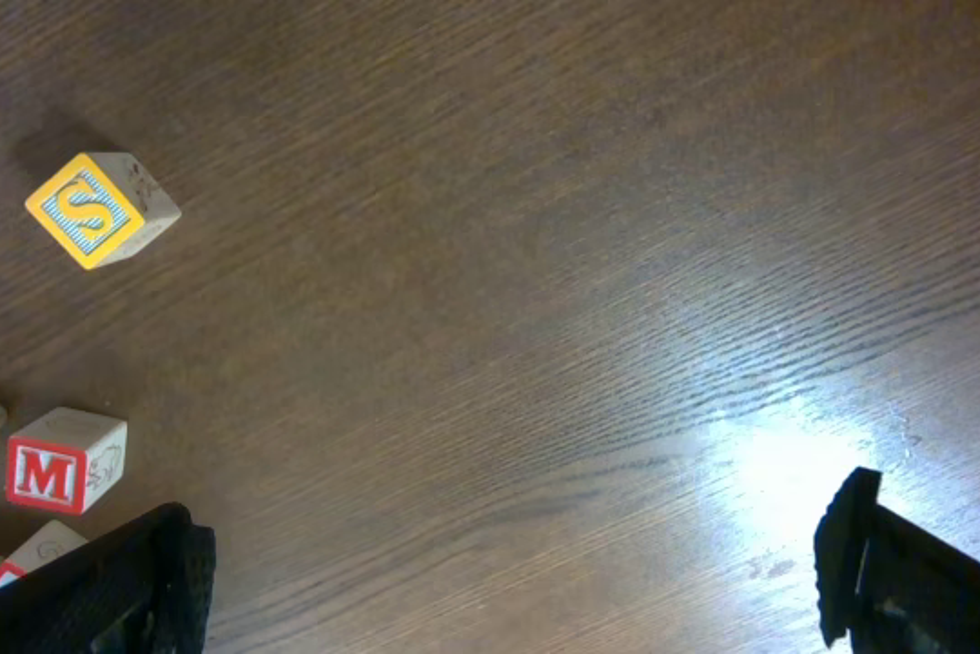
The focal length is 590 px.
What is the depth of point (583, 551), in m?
0.29
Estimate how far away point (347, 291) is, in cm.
24.9
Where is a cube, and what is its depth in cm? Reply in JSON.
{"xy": [102, 206], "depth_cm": 20.5}
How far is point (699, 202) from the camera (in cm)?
24.6
